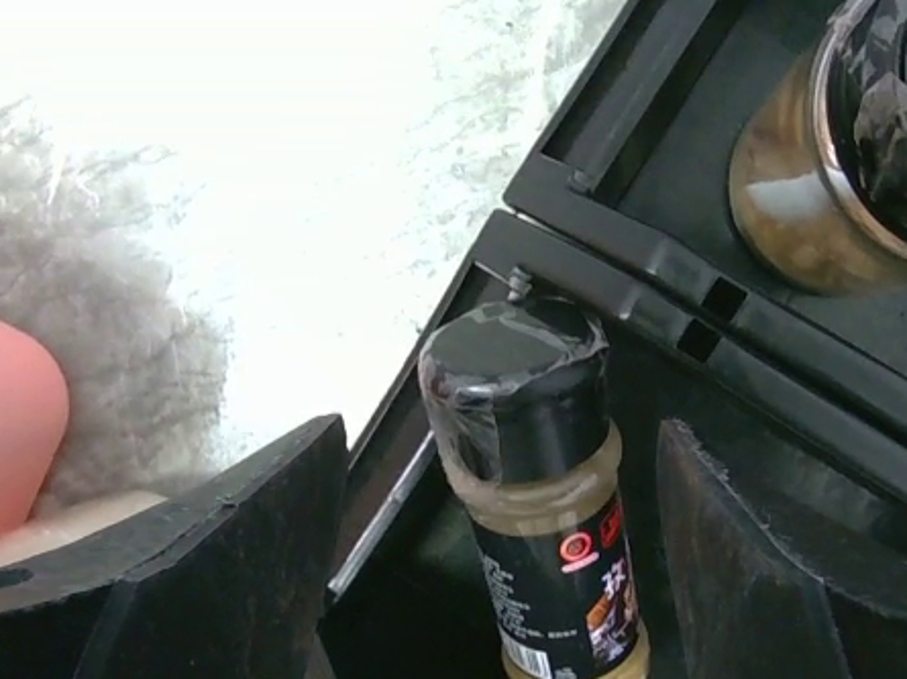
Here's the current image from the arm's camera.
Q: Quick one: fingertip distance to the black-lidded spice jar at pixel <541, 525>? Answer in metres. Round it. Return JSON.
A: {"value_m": 0.03}
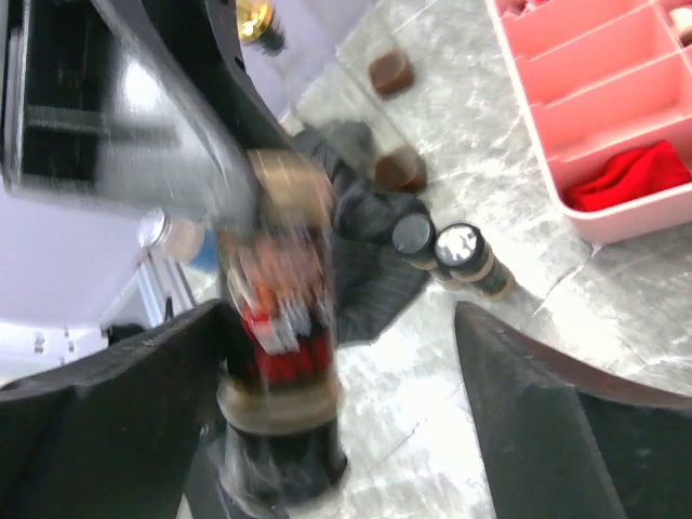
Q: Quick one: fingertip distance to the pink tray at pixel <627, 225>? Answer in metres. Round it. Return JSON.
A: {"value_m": 0.28}
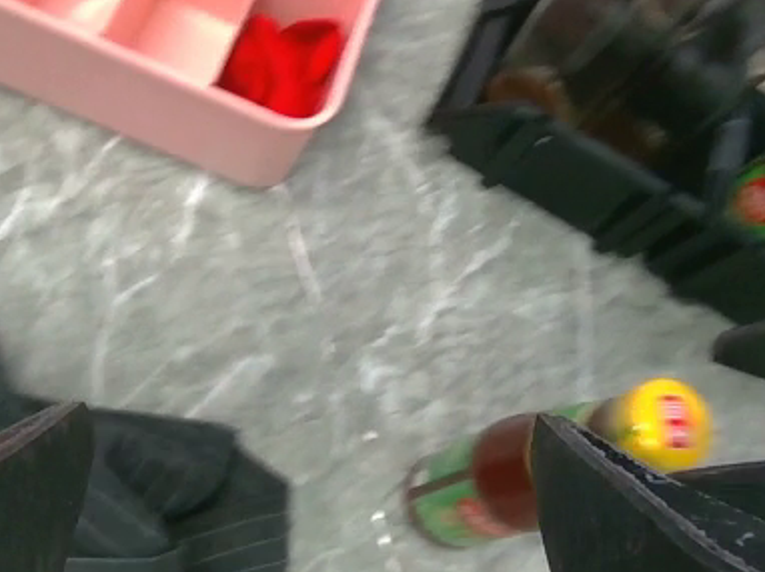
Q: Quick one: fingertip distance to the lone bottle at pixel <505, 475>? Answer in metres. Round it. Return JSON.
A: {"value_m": 0.20}
